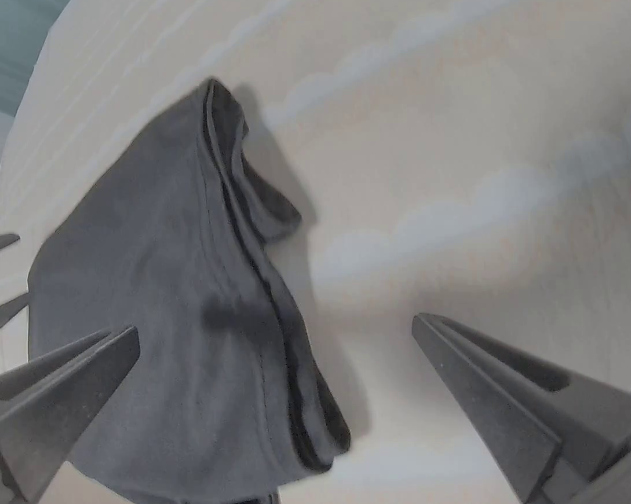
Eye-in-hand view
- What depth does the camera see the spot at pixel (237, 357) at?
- 12.0 centimetres.
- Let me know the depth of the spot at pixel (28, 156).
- 40.9 centimetres.
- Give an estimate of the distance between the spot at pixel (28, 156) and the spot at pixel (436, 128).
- 69.8 centimetres.
